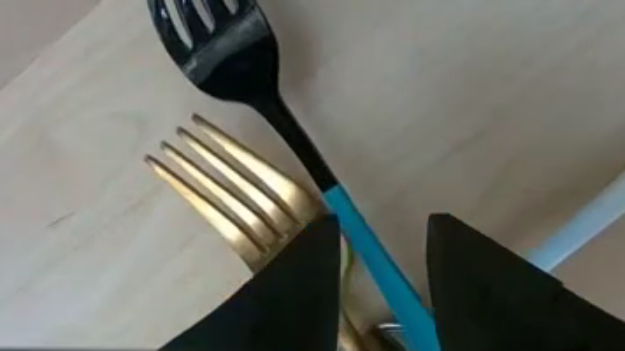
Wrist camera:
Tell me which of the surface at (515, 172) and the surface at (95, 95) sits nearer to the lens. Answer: the surface at (515, 172)
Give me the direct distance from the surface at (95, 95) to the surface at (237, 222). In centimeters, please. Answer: 5.0 centimetres
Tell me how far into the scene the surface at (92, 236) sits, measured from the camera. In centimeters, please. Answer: 15.0 centimetres
